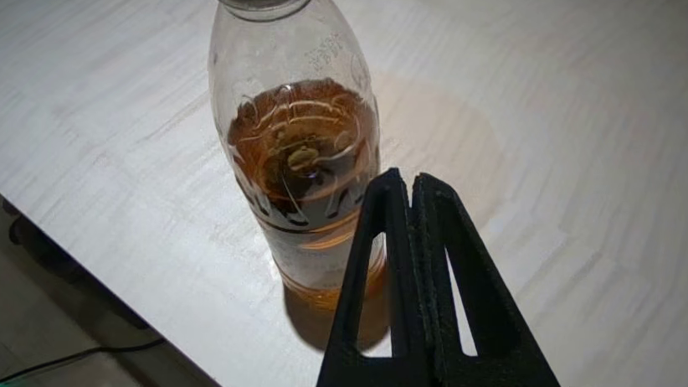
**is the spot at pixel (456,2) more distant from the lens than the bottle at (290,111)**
yep

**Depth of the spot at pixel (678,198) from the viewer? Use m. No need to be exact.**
approx. 0.34 metres

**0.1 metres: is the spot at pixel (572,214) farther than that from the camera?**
yep

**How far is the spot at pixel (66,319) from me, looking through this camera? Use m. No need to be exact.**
approx. 1.21 metres

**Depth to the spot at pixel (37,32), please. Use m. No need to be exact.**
approx. 0.49 metres

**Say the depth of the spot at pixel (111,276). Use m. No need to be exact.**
approx. 0.36 metres

